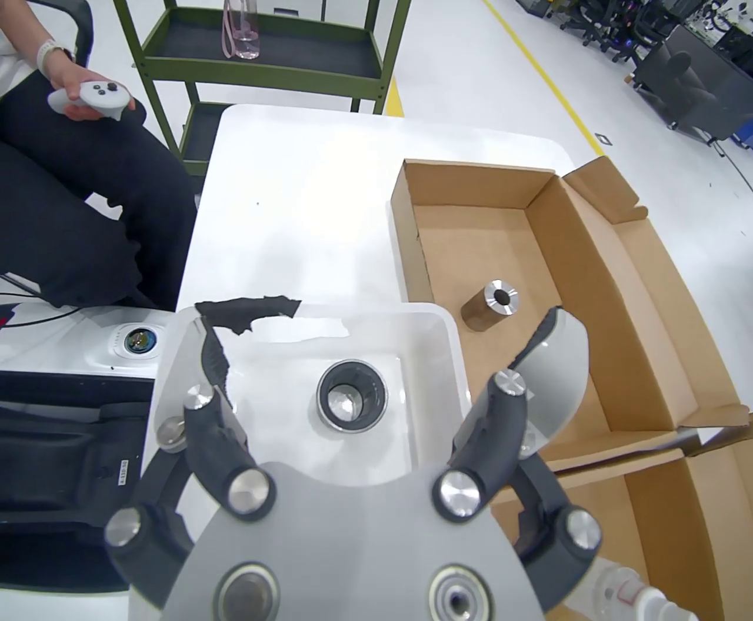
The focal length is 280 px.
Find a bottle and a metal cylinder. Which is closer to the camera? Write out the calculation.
Bottle: at (242, 13), depth ≈ 70.9 cm
Metal cylinder: at (497, 300), depth ≈ 28.3 cm
Comparison: 28.3 < 70.9
Answer: metal cylinder
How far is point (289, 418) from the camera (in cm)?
24.7
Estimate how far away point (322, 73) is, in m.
0.732
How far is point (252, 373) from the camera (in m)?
0.257
